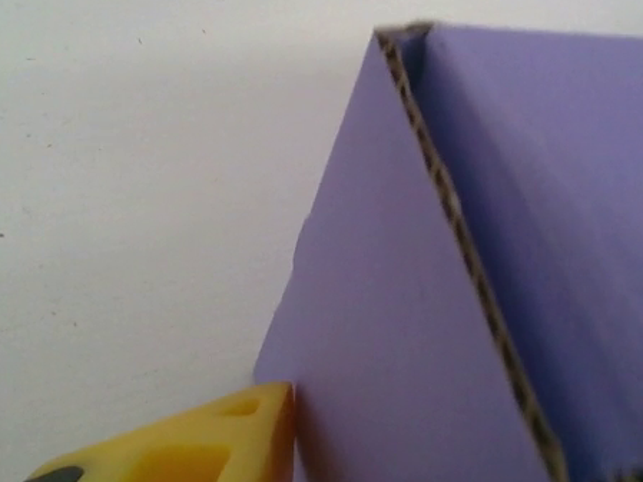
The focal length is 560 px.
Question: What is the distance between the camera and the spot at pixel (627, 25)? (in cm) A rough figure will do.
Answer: It's 23 cm away.

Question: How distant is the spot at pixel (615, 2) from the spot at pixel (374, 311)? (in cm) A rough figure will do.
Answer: 23 cm or so.

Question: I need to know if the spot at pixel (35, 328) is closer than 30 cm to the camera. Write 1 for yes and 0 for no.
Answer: 1

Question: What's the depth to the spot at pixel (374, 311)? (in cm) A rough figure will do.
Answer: 7 cm.

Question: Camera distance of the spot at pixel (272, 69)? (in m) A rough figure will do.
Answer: Roughly 0.17 m from the viewpoint.

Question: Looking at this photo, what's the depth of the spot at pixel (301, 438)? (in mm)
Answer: Close to 98 mm.

